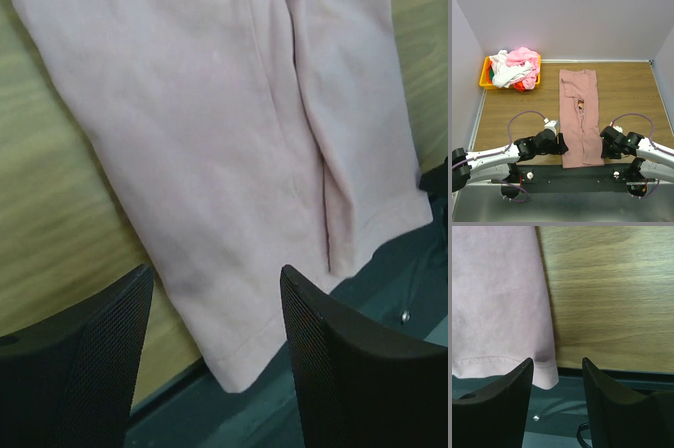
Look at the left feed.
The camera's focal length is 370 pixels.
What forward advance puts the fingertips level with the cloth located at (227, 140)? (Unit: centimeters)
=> 8.6
